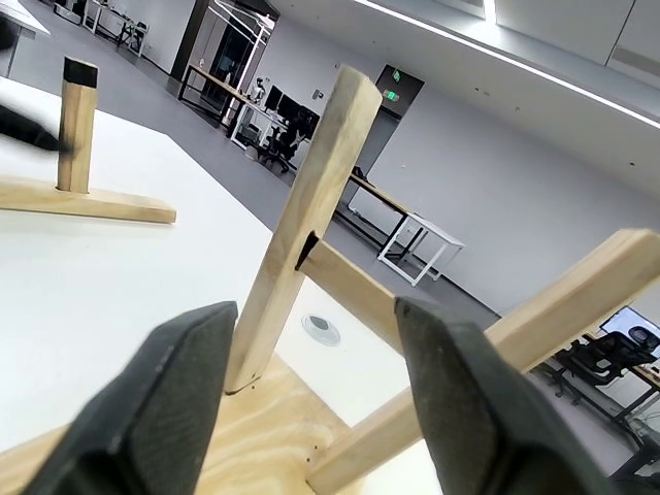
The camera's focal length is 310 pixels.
Tell me how far into the scene the spot at pixel (125, 244) sits, measured from the camera. Answer in millimeters. A rough figure will do. Leave out the unit.
Answer:
311
Tell me how far into the scene the spot at pixel (370, 430) sits, measured from the camera. Answer in millimeters. A rough figure will do. Leave out the unit.
Answer:
178
Tell me how far into the scene the spot at pixel (162, 427) sits, measured from the camera. Answer in millimeters. A rough figure will do. Leave out the unit.
Answer:
60
Tell me how far into the scene the spot at pixel (496, 371) sits, measured from the camera. Answer in millimeters. A rough figure will do. Leave out the unit.
Answer:
61
Tell me how far into the scene the spot at pixel (266, 289) sits, measured from the camera. Answer in millimeters. A rough figure will do. Leave out the unit.
Answer:
183
Tell me how far into the scene the spot at pixel (505, 349) sits, measured from the camera. Answer in millimeters. A rough figure will do. Leave out the unit.
Answer:
140
What's the as-the-crow-flies distance from the spot at pixel (496, 371) to the spot at pixel (505, 349)? Answer in millimeters. A rough figure will do. Leave out the unit.
Answer:
93
I'd like the distance from the camera to the spot at pixel (276, 301). Answer in millimeters. A rough figure will do. Leave out the unit.
Answer:
191
